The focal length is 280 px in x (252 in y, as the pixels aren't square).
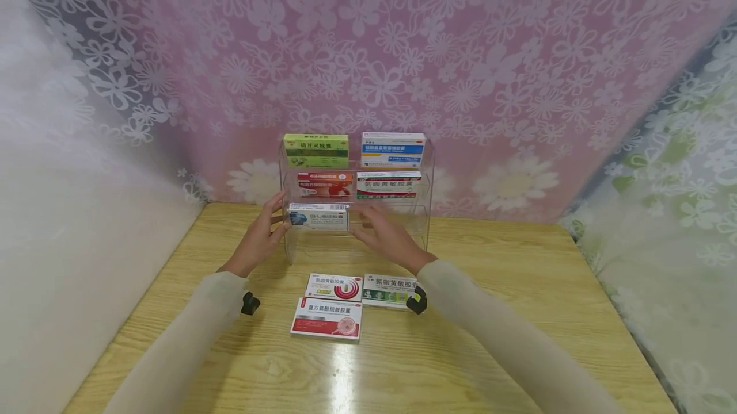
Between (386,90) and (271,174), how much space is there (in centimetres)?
37.0

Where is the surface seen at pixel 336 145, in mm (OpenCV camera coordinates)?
(-48, -135, 546)

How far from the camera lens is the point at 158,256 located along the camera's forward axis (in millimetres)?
606

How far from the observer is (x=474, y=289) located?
1.294 ft

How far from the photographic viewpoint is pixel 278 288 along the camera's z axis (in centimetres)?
59.0

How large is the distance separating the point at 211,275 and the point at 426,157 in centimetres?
46.6

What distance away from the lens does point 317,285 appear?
1.956 ft

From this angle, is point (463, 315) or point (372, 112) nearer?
point (463, 315)

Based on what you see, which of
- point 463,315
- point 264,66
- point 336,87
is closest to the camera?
point 463,315

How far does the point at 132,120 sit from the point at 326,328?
21.54 inches

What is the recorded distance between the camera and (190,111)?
1.832ft

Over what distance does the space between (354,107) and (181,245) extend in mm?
549

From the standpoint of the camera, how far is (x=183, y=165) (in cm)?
65.5

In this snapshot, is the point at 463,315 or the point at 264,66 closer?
the point at 463,315

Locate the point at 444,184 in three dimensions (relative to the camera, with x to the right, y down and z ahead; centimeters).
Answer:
(20.6, -6.2, 68.4)

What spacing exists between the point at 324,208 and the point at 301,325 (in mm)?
255

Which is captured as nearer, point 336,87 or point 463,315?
point 463,315

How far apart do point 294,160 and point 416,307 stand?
1.273 feet

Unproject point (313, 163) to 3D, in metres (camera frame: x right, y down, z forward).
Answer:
(-0.100, -0.101, 0.580)

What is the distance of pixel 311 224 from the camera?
23.68 inches

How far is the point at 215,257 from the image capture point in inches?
26.17

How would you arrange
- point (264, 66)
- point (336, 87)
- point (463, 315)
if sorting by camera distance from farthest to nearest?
1. point (336, 87)
2. point (264, 66)
3. point (463, 315)

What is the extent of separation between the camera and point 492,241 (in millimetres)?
707
